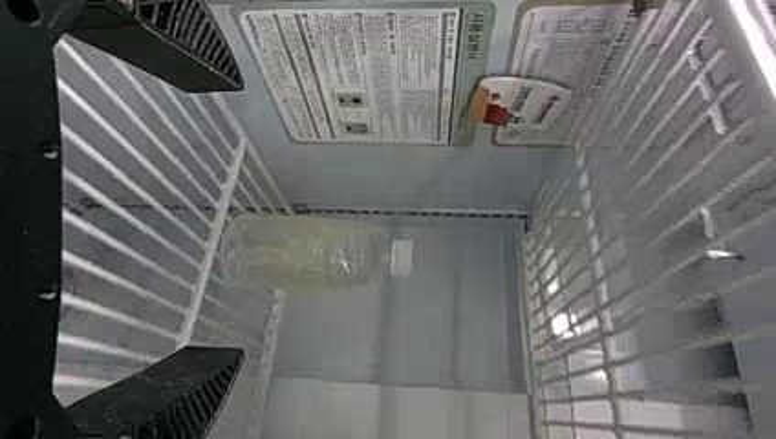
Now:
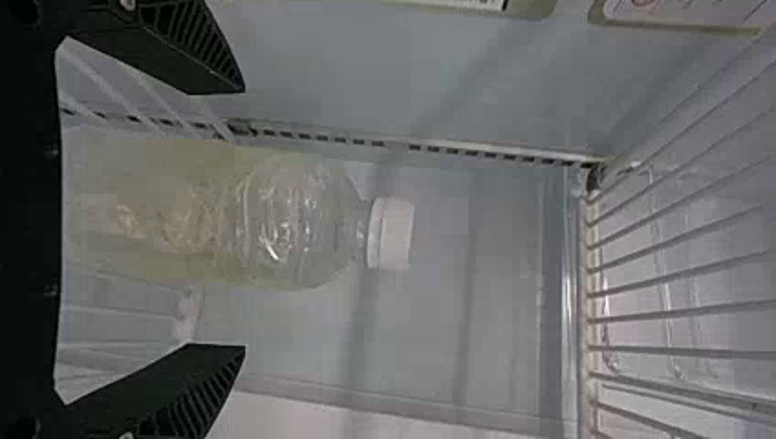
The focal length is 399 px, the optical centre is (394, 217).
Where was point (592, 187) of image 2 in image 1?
[527, 230]
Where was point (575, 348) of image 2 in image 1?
[527, 334]
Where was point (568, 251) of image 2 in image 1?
[520, 272]
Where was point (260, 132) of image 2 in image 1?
[312, 211]
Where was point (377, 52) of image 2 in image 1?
[386, 164]
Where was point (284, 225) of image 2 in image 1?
[350, 256]
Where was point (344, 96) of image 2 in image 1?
[367, 186]
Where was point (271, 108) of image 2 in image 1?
[322, 196]
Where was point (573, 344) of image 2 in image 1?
[526, 332]
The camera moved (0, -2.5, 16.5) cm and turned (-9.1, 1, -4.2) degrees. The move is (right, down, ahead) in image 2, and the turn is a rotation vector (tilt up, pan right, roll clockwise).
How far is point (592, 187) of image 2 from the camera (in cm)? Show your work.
Same point in image 1: (527, 230)
Lens distortion: small
Corrected for the turn = (527, 230) rotated by (9.1, -1, 4.2) degrees = (521, 176)
Disparity in x = 521 - 592 = -71 px
Pixels from centre = 521 - 394 = 127 px
Depth = (focal length * move right - pixels from centre * move ahead) / disparity = (399 * 0 - 127 * 16.5) / (-71) = (0 - 2095.5) / (-71) = -2095.5 / (-71) = 29.5 cm
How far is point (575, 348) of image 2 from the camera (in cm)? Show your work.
Same point in image 1: (527, 334)
Lens distortion: small
Corrected for the turn = (527, 334) rotated by (9.1, -1, 4.2) degrees = (509, 276)
Disparity in y = 276 - 348 = -72 px
Pixels from centre = 276 - 217 = 59 px
Depth = (focal length * move down - pixels from centre * move ahead) / disparity = (399 * (-2.5) - 59 * 16.5) / (-72) = (-997.5 - 973.5) / (-72) = -1971 / (-72) = 27.4 cm
